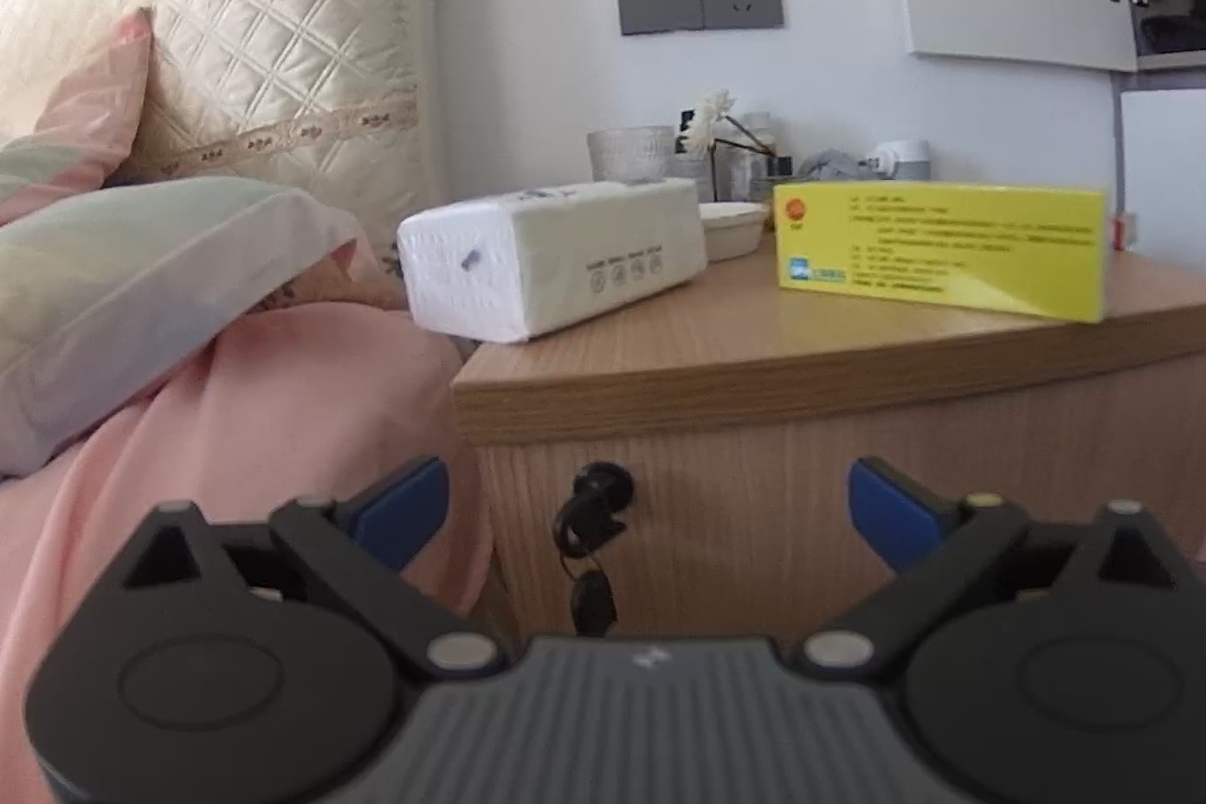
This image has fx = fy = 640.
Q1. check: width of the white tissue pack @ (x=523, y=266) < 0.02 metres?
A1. no

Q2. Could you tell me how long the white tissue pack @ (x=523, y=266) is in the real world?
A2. 0.153 metres

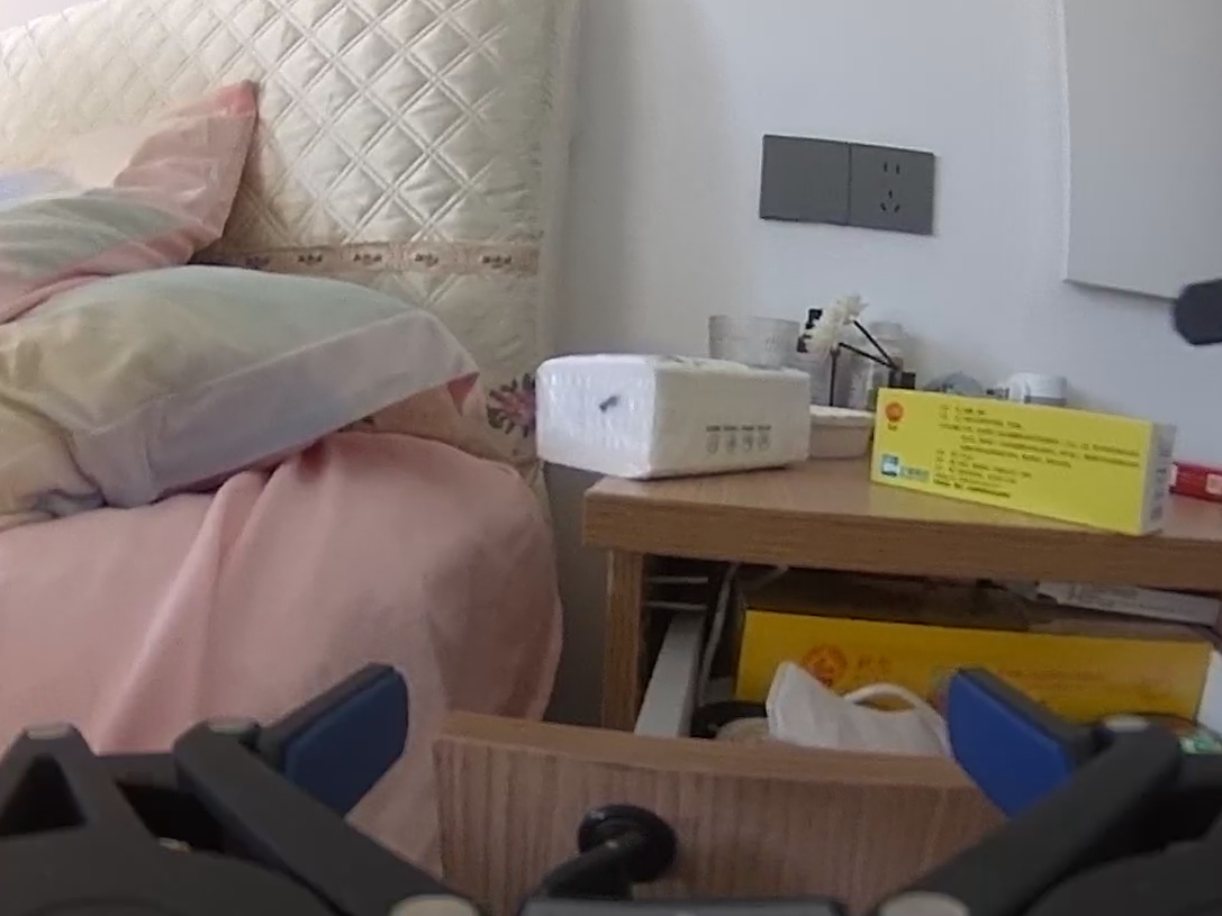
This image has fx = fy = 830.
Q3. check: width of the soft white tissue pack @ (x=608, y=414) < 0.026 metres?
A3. no

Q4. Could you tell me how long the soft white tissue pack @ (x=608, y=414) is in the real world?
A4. 0.153 metres

